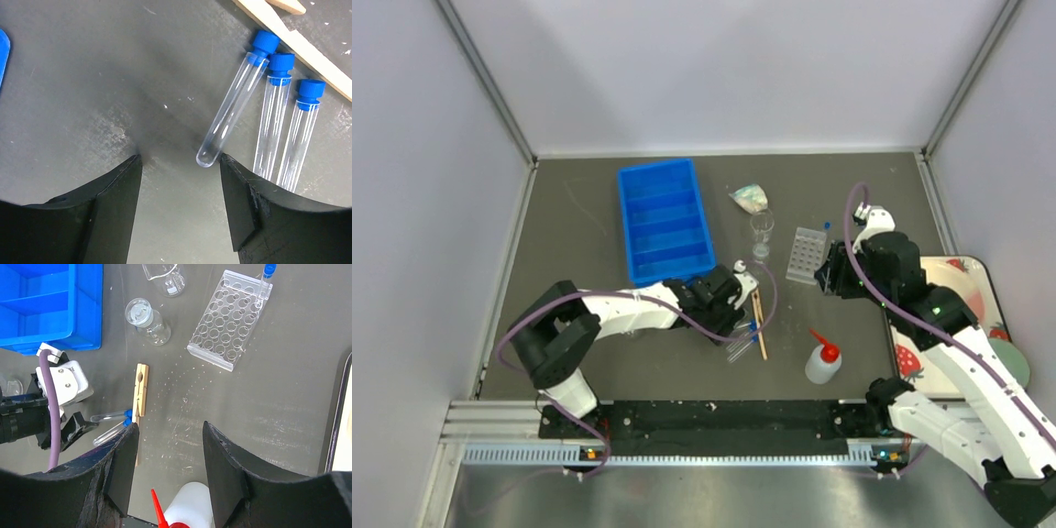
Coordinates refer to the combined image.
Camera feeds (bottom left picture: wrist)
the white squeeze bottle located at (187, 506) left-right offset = 2 cm to the right
